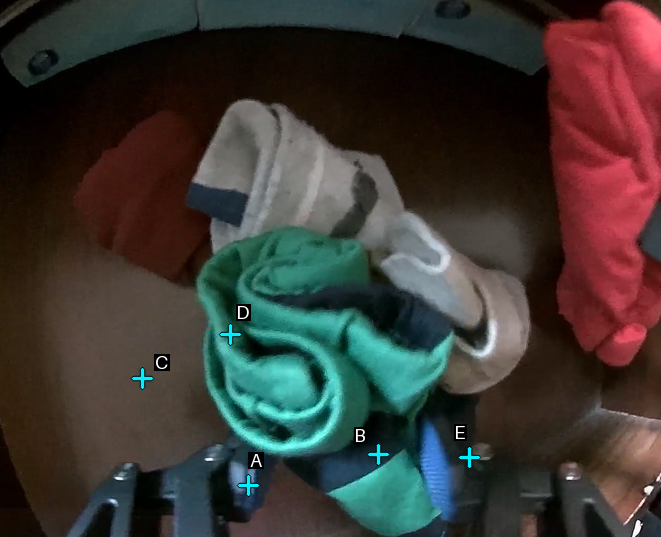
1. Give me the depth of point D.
Roughly 63 millimeters from the viewpoint.
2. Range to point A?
Looks like 64 millimeters.
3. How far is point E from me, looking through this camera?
Approximately 64 millimeters.
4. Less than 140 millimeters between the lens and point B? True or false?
true
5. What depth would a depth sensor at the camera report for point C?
I'd estimate 105 millimeters.
